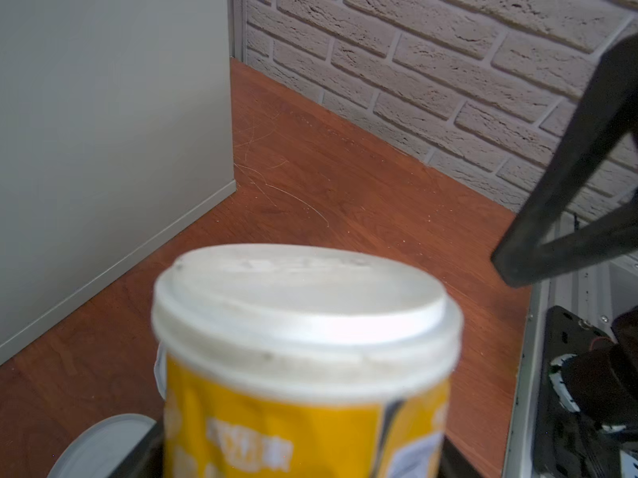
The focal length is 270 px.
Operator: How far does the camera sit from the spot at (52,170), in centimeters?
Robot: about 17.5 centimeters
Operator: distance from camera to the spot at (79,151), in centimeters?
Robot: about 18.5 centimeters
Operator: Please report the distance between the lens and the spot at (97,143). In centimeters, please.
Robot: about 19.3 centimeters
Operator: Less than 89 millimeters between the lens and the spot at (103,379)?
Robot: no
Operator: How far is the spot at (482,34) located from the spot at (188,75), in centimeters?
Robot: about 43.6 centimeters
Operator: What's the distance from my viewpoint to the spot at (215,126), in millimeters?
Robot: about 291 millimeters
